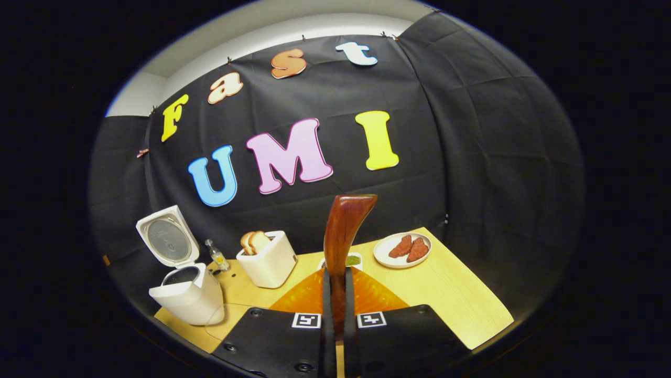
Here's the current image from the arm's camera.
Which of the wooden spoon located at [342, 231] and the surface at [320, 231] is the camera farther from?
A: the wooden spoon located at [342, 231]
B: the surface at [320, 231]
B
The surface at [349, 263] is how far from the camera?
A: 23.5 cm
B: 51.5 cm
B
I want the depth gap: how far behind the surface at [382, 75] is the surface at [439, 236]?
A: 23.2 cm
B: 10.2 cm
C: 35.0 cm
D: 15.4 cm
D
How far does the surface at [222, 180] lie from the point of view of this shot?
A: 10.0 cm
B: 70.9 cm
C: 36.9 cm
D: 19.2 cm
B
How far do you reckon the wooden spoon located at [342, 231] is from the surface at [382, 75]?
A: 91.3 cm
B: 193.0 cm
A
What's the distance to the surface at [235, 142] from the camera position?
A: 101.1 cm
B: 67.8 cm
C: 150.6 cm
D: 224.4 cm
B
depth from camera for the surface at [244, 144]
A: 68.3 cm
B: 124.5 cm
A
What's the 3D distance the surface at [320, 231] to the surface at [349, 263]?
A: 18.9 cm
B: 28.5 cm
B
